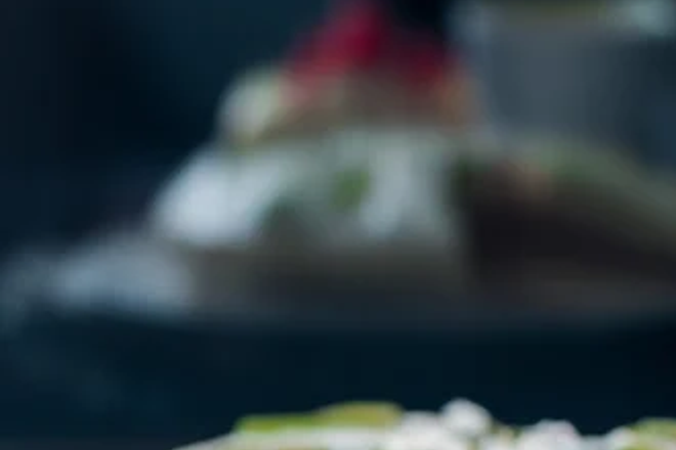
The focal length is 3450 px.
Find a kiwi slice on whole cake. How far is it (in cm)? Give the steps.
Pixel: (326, 418)
Endpoints: (234, 426), (402, 414)
Size in pixels = sqrt((402 - 234)^2 + (426 - 414)^2) = 168 px
Physical size: about 6.2 cm
Depth = focal length * physical size / size in pixels = 3450 * 6.2 / 168 = 127.3 cm
